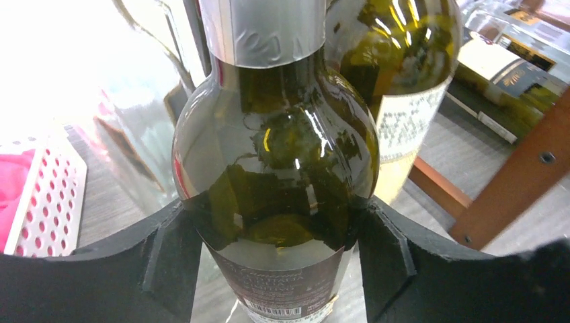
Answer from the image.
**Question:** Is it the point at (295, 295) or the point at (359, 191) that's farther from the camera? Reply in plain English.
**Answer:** Looking at the point at (295, 295) and the point at (359, 191), the one further back is the point at (295, 295).

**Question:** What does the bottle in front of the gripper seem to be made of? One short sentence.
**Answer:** It seems to be made of glass.

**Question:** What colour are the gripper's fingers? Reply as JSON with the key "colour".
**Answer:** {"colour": "black"}

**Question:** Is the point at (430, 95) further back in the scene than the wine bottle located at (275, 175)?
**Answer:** Yes

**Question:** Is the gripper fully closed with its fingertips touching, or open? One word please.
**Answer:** Open

